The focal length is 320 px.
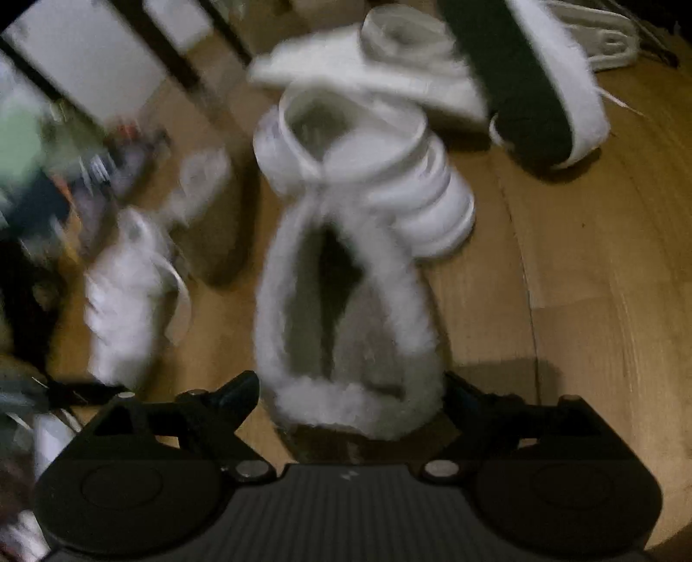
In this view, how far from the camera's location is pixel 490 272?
8.31 inches

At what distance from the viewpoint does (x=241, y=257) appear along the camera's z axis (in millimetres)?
307

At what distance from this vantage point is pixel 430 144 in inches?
7.59

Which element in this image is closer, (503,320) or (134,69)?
(503,320)

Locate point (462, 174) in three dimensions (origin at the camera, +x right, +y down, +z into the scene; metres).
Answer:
(0.100, -0.108, 0.253)

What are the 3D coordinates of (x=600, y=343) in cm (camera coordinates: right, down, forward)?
(15.6, 2.7, 15.2)

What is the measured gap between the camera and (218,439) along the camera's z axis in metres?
0.068

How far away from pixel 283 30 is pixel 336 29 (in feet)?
1.149

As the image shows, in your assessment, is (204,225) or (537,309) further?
(204,225)

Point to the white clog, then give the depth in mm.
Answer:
[368,173], 192 mm

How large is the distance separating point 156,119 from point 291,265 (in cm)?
118.6

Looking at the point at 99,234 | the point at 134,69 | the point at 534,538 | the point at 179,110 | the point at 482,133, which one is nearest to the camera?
the point at 534,538

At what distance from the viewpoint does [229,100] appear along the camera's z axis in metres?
0.595

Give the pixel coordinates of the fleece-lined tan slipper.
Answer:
(346, 311)

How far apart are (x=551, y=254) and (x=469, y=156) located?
0.122 metres

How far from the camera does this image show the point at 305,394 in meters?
0.123

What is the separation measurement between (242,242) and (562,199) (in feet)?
0.968

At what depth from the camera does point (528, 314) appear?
18.5cm

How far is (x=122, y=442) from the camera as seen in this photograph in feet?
0.185
